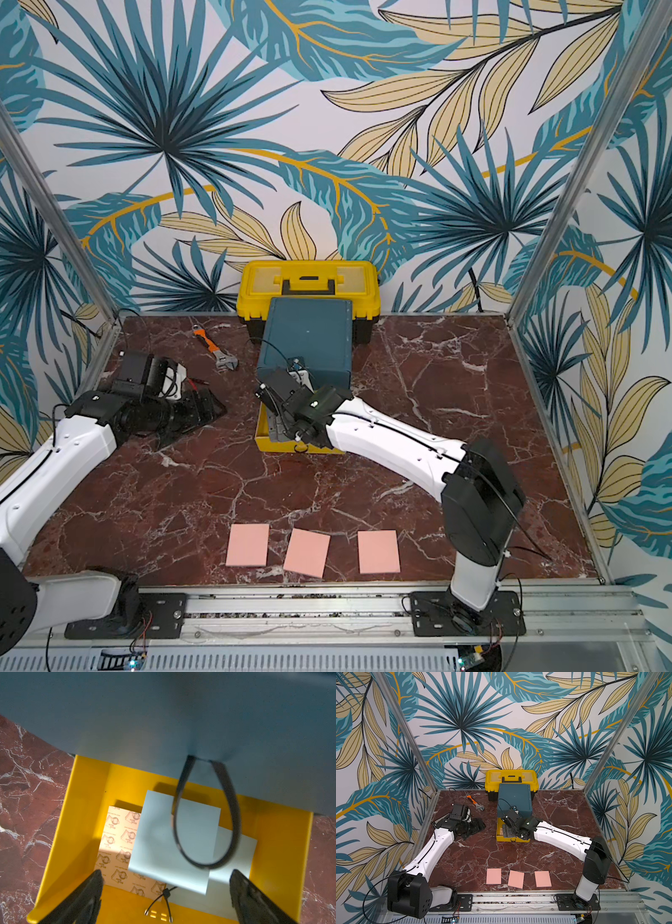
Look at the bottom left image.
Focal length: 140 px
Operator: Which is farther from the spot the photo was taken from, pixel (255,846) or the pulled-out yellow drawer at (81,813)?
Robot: The more distant is pixel (255,846).
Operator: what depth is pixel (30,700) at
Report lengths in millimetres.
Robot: Maybe 48 millimetres.
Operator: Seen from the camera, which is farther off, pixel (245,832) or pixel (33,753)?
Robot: Pixel (33,753), it's more distant.
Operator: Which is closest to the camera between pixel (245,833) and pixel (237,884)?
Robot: That's pixel (237,884).
